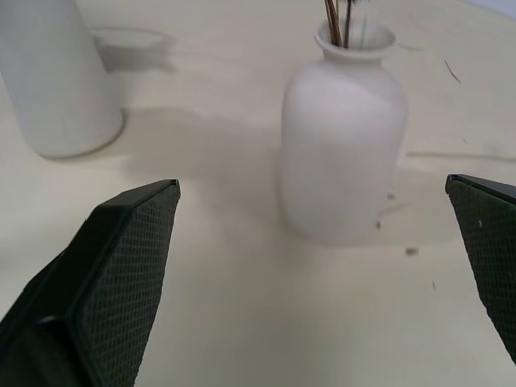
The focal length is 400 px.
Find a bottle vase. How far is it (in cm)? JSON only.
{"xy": [343, 156], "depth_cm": 23.1}
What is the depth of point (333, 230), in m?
0.265
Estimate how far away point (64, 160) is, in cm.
33.5
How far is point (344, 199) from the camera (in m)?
0.250
